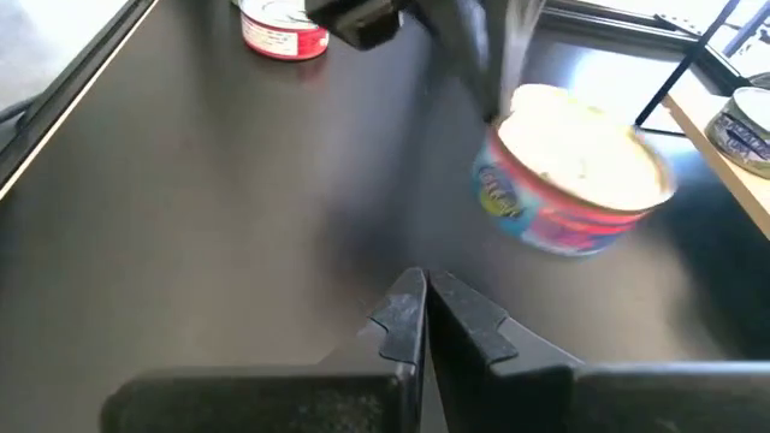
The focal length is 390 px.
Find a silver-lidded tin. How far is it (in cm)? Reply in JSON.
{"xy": [739, 125], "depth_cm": 31.8}
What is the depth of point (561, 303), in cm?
25.9
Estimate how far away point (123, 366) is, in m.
0.19
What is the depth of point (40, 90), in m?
0.29
